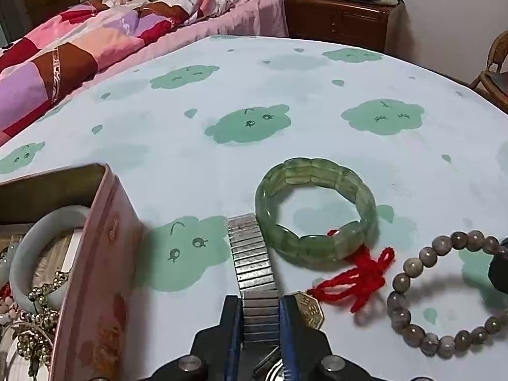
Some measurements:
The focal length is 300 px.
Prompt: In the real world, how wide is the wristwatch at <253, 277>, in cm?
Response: 1.5

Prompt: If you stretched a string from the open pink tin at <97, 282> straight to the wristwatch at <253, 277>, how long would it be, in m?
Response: 0.067

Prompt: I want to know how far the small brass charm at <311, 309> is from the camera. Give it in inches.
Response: 5.1

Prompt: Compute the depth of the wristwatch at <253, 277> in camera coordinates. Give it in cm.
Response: 12.6

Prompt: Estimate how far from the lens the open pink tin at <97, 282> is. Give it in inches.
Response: 4.4

